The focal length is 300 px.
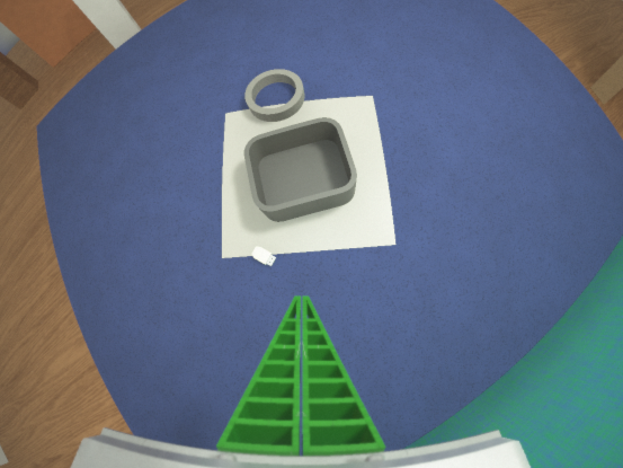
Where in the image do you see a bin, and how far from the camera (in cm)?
(301,169), 45.5 cm

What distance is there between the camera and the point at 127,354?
426 mm

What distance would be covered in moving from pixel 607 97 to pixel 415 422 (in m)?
2.089

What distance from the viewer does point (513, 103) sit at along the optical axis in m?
0.450

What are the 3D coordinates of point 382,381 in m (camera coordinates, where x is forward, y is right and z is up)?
(0.384, 0.101, -0.207)

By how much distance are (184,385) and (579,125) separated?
890 mm

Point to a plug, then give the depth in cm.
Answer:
(264,256), 42.8 cm

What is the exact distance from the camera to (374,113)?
46.7cm

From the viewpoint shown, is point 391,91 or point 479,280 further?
point 391,91

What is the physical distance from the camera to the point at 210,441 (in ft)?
1.265

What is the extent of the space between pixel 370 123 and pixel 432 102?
0.123 metres

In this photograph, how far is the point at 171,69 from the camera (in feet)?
1.768

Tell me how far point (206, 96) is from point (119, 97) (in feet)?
0.791

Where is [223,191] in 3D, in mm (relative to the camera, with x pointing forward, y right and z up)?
(464, -139, 68)

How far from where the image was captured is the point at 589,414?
0.223 meters

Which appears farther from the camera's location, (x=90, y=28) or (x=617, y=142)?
(x=90, y=28)

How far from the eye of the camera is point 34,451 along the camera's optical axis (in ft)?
3.380

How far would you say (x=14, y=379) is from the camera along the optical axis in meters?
1.143
